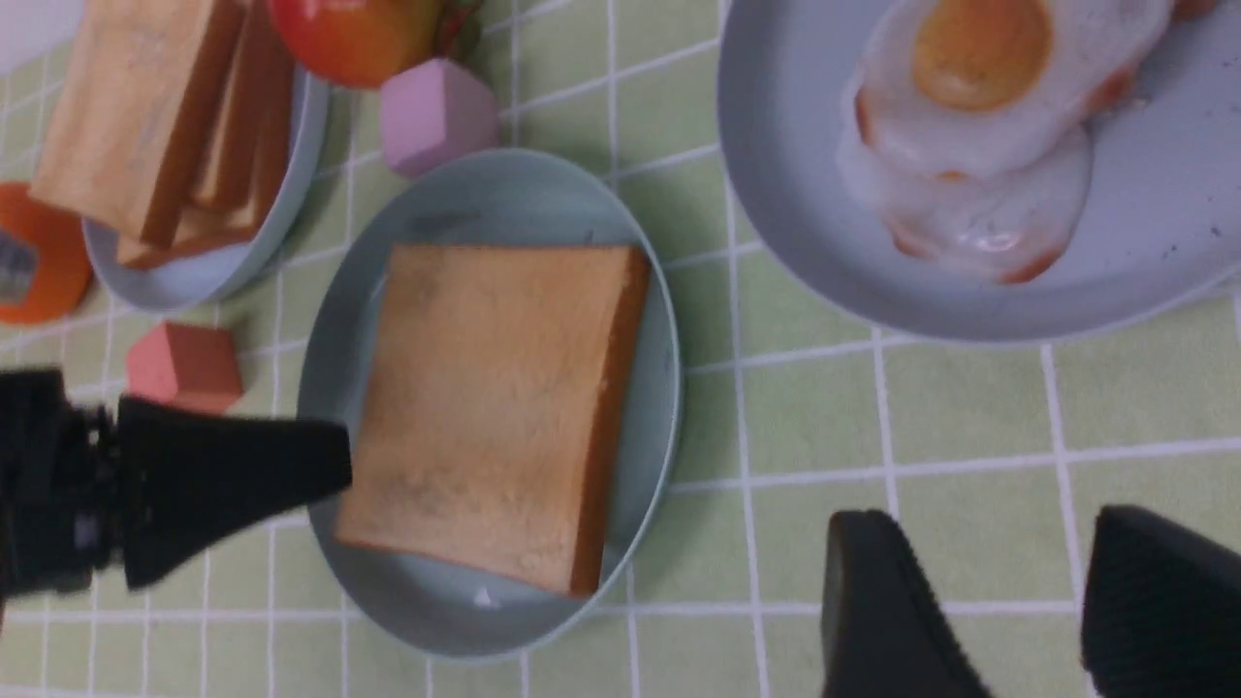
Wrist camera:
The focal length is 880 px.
To land on the plate @ (1152, 253), should the pink cube @ (437, 105) move up or down on screen? down
Is the pink cube @ (437, 105) narrow enough for fingers limited to a 10 cm opening? (yes/no) yes
In the wrist camera image, does the pink cube @ (437, 105) need to be moved right or left to be at the plate @ (1152, 253)? right
